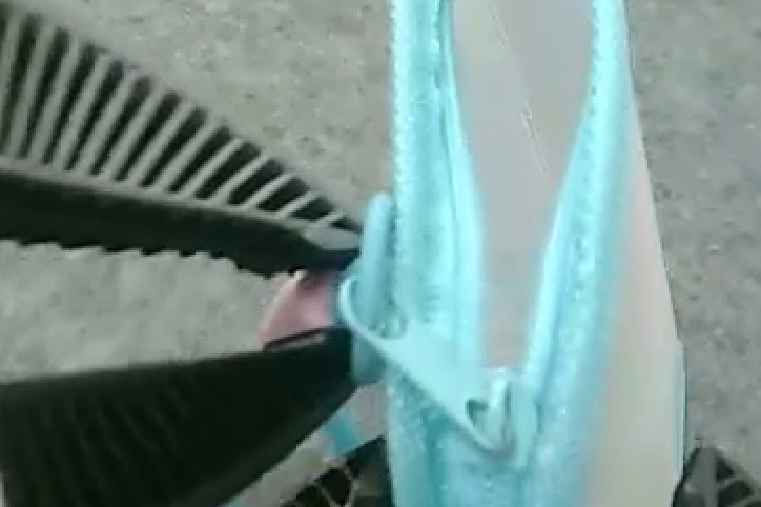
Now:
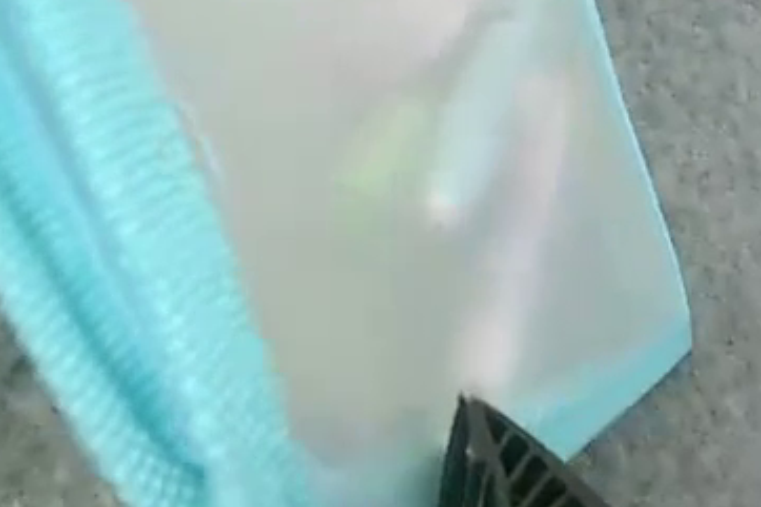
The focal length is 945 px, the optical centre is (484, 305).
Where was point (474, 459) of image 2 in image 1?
on the gripper
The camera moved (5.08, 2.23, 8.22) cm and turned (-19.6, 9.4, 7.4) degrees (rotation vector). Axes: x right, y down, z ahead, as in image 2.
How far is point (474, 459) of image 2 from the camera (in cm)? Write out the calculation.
Same point in image 1: it moves with the camera, so can't triangulate
Depth by eye ~ 11.8 cm
